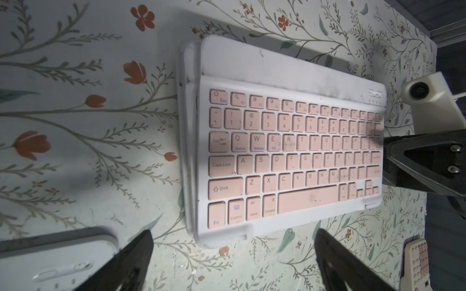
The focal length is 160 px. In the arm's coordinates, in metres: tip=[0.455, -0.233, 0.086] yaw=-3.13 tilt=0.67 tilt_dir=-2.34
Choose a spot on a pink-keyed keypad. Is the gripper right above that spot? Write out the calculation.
Pink-keyed keypad: at (293, 152)
Where the gripper would land: (213, 217)
Gap right in the picture: about 0.076 m
Gap up in the picture: about 0.044 m
Picture right, in the arm's axes = (cos(yaw), sin(yaw)) = (cos(-3.13), sin(-3.13)) = (-1.000, -0.012)
Picture up, in the arm's axes = (-sin(yaw), cos(yaw)) = (0.012, -1.000)
Move = gap right * picture right + gap up * picture up = 0.076 * (-1.000, -0.012) + 0.044 * (0.012, -1.000) = (-0.075, -0.045) m
New position = tip + move = (0.455, -0.233) + (-0.075, -0.045) = (0.380, -0.278) m
Distance to move = sqrt((-0.075)^2 + (-0.045)^2) = 0.087 m
Lined up (within 0.02 m)? 0.087 >= 0.02, so no
